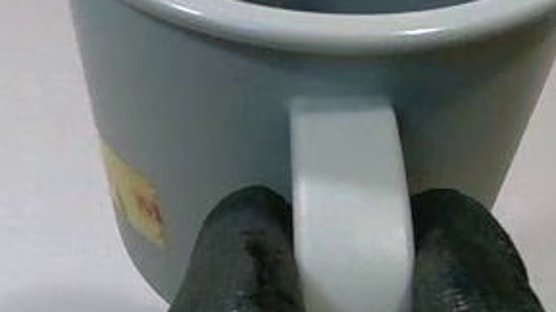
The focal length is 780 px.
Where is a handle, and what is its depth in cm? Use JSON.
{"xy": [349, 176], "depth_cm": 8.1}
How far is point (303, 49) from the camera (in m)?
0.079
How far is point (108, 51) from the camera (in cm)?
10.0
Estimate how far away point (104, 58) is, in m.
0.103
